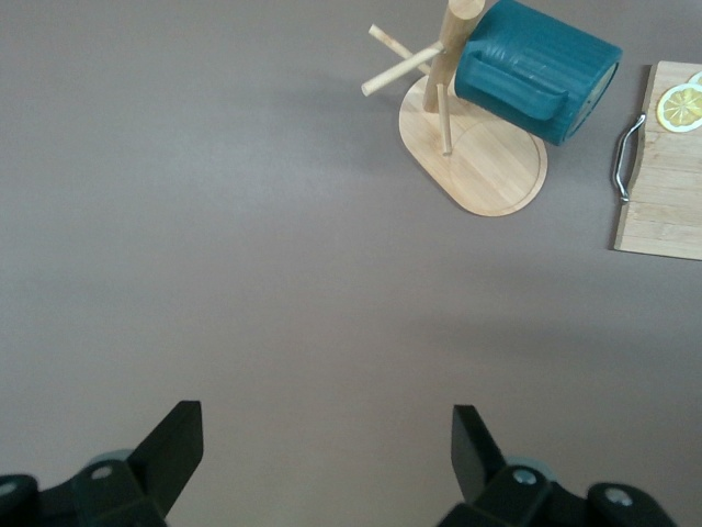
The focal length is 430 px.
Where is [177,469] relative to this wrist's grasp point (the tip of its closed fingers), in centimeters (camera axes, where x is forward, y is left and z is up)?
(-3.4, 4.5, 0.0)

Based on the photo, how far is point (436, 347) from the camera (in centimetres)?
61.7

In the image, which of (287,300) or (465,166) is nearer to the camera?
(465,166)

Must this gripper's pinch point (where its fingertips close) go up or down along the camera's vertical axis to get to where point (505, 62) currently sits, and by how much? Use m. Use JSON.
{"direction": "up", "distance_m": 0.211}

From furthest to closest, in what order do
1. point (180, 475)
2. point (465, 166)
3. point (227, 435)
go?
1. point (227, 435)
2. point (465, 166)
3. point (180, 475)

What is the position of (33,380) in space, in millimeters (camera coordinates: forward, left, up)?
(683, 520, -182)

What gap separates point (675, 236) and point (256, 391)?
0.623 metres

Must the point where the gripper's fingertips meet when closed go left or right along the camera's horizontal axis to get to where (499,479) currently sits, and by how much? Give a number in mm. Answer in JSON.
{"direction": "right", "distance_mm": 47}

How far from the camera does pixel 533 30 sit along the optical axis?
11.95 inches

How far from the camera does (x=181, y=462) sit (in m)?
0.135

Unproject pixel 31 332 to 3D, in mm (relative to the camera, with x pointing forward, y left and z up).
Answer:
(672, 515, -102)

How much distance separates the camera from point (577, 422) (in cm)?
61.2

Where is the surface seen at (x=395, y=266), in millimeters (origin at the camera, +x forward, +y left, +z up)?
(607, -58, 3)

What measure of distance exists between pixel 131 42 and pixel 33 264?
368mm

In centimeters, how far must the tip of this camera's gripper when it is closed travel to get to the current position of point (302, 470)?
56.4

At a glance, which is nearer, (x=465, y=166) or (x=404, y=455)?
(x=465, y=166)

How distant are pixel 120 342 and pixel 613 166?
0.761 meters

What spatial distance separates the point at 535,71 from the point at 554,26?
0.040 m

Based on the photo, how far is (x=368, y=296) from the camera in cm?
61.6

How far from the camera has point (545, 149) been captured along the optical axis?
1.831 feet

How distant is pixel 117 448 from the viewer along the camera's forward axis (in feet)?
2.252

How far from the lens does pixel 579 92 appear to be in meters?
0.292

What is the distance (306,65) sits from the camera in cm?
58.0

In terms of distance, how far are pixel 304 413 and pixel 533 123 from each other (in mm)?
513

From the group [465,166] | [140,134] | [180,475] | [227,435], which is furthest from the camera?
[227,435]

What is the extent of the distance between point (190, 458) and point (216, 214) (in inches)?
20.42

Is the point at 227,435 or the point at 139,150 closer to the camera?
the point at 139,150
